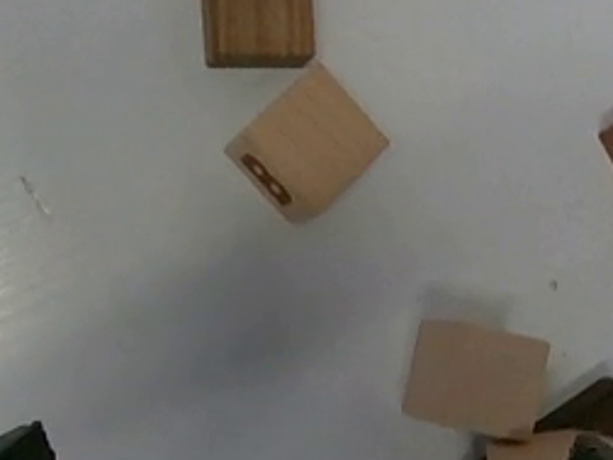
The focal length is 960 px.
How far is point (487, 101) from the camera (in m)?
0.30
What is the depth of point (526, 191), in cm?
30.4
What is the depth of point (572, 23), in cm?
30.7
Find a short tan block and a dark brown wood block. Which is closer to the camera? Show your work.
Short tan block: at (312, 142), depth ≈ 25.3 cm
Dark brown wood block: at (604, 410), depth ≈ 29.8 cm
Compare the depths: 25.3 < 29.8
Closer: short tan block
